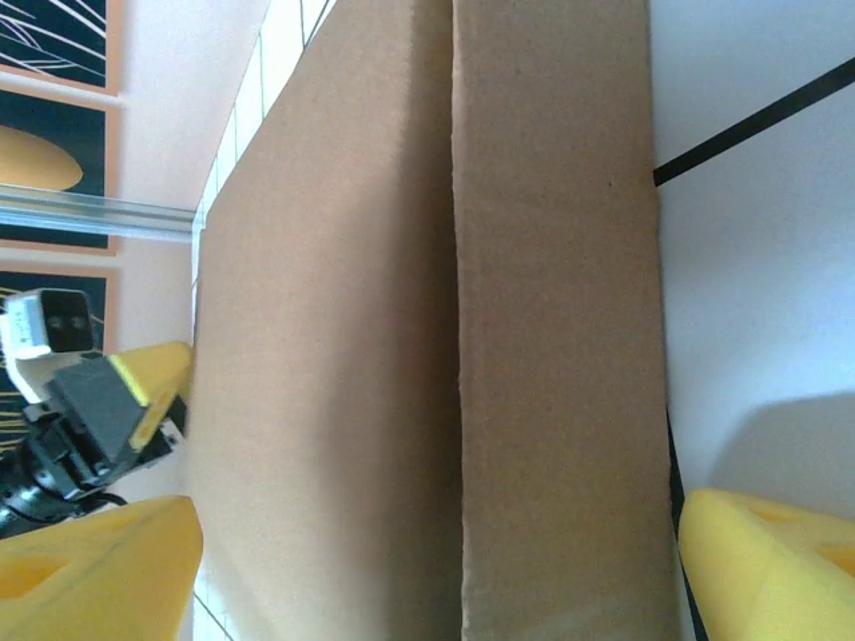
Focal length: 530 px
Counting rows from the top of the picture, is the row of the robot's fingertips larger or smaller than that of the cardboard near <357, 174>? The row number is larger for the robot's fingertips.
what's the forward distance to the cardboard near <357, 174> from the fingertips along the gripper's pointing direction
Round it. Something like 5 cm.
